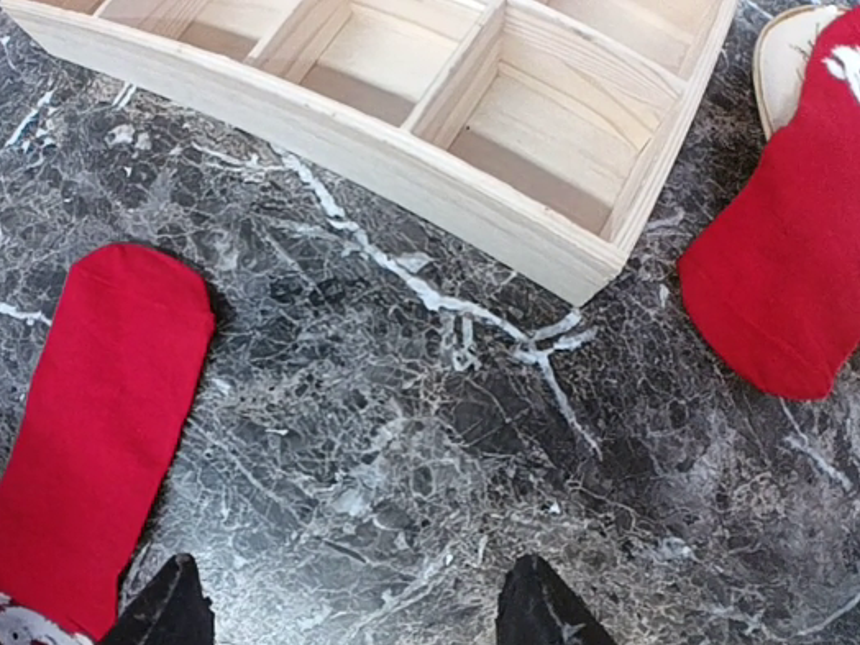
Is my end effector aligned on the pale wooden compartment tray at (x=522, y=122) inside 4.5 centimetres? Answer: no
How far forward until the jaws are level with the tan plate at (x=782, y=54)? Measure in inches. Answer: 7.4 inches
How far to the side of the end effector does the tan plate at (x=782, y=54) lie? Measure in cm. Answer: right: 19.8 centimetres
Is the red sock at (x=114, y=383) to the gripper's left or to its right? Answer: left
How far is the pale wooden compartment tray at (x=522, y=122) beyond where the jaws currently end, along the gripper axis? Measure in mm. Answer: 189 millimetres
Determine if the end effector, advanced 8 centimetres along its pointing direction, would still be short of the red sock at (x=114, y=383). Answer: yes
